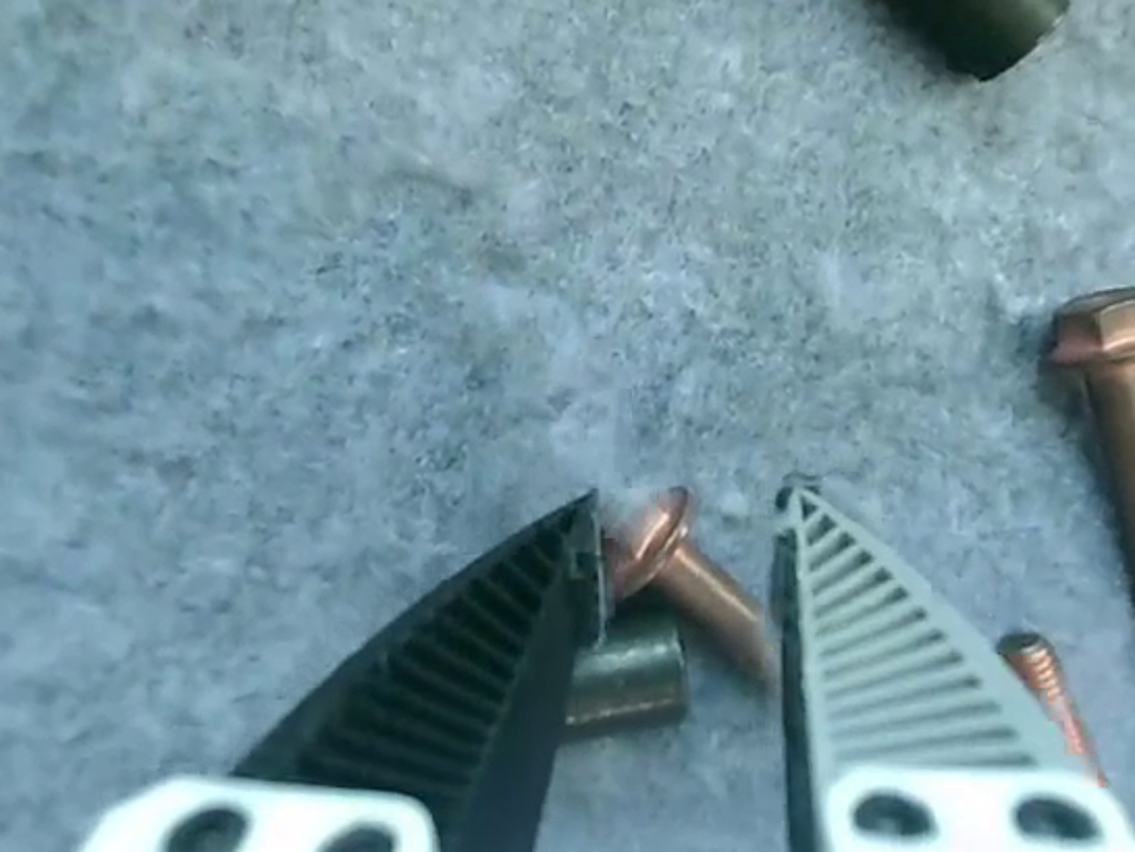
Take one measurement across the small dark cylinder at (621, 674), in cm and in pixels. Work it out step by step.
Actual span ≈ 1.5 cm
Endpoints: (612, 622), (631, 728)
Span in pixels = √((631 - 612)² + (728 - 622)²) = 108 px
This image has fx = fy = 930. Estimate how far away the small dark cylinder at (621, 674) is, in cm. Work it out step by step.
Distance = focal length · actual span / span in pixels = 930 · 1.5 / 108 = 12.9 cm
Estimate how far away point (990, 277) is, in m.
0.160
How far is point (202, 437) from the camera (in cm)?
13.4
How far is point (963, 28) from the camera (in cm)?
14.9
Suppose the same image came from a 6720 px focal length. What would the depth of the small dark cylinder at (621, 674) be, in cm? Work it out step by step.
Distance = focal length · actual span / span in pixels = 6720 · 1.5 / 108 = 93.3 cm
